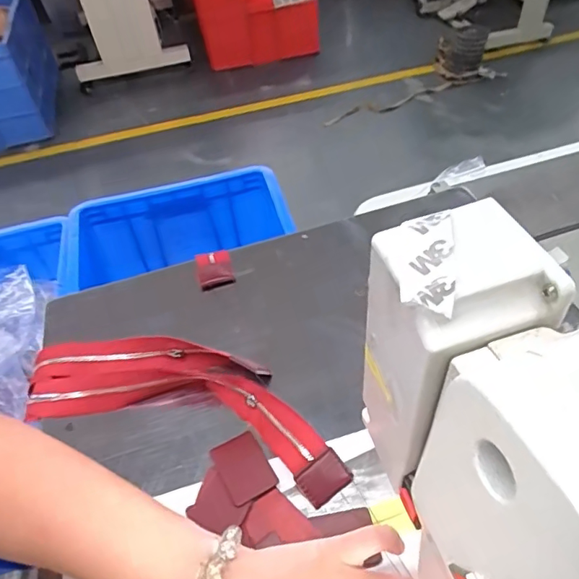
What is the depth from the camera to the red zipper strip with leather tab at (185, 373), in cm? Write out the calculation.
Edges: (30, 379), (353, 476)
Physical span across the line of sight ≈ 26.9 cm
Span in pixels = √((353 - 30)² + (476 - 379)²) = 337 px
Focal length ≈ 500 px
Depth = focal length · physical span / span in pixels = 500 · 26.9 / 337 = 39.9 cm
